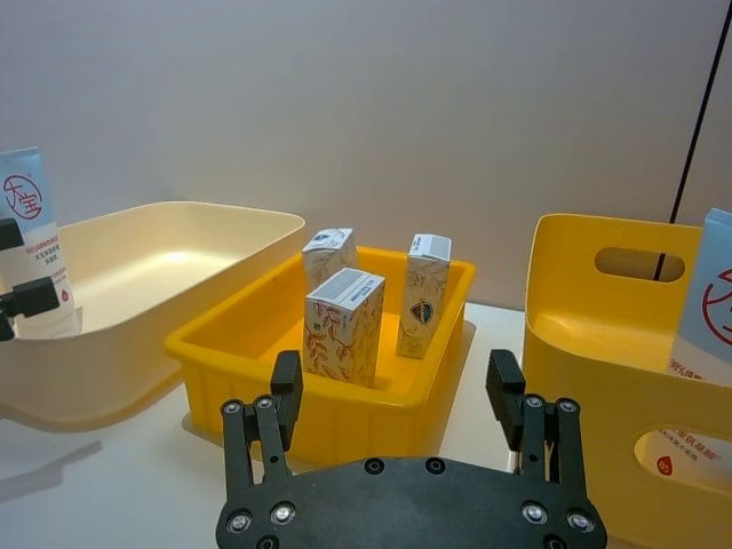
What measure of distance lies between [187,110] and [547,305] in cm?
50.6

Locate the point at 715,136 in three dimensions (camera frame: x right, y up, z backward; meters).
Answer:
(0.308, 0.122, -0.394)

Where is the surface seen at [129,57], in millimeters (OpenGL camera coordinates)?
(-312, 285, -583)

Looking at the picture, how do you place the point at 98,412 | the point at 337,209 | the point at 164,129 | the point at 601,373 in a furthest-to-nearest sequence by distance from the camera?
the point at 164,129 → the point at 337,209 → the point at 98,412 → the point at 601,373

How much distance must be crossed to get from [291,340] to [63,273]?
0.223 m

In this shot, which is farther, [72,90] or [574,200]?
[72,90]

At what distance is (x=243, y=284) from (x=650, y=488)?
0.344 meters

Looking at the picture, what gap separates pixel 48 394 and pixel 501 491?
1.040 ft

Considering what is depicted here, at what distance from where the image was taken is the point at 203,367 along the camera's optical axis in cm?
28.0

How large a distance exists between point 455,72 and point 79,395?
1.414 ft

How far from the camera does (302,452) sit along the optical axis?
290mm

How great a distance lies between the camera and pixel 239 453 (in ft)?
0.426

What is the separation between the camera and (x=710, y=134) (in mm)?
396

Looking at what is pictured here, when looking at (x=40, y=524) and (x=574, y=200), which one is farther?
(x=574, y=200)

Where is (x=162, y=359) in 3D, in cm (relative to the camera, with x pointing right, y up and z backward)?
(-15.9, -6.6, -34.8)

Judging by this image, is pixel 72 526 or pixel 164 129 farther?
pixel 164 129

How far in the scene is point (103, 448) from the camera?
305mm

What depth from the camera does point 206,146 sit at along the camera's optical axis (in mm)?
592

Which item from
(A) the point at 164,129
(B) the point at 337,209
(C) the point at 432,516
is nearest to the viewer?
(C) the point at 432,516

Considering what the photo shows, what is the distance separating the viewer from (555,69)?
1.378 ft

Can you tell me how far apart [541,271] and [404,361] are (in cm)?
18.0

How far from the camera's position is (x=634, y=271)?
0.458m

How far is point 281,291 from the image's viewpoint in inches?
16.80
